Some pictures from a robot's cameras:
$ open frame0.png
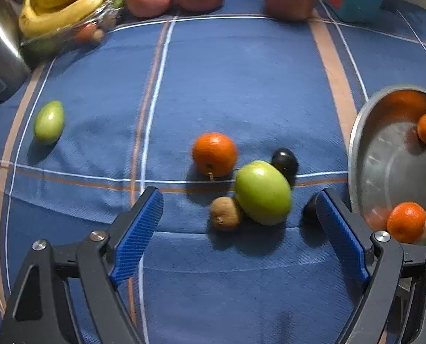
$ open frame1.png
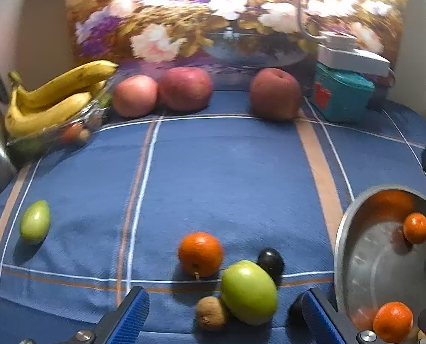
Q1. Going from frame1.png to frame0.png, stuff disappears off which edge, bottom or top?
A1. top

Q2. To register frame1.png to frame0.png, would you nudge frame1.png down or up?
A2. up

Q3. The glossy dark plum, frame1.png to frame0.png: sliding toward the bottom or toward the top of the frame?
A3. toward the top

